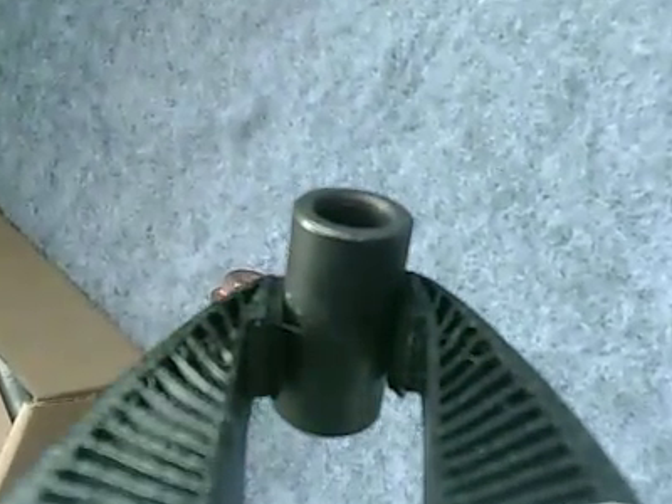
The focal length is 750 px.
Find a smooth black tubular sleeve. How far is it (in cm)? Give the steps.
Location: (345, 283)
Opposite edges: (325, 436), (357, 191)
Apparent size = √((357 - 325)² + (436 - 191)²) = 247 px
Real size ≈ 3.9 cm
Depth = focal length × real size / apparent size = 750 × 3.9 / 247 = 11.8 cm
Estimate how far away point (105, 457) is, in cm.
8.4
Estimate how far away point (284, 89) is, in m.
0.24
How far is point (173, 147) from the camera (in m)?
0.26
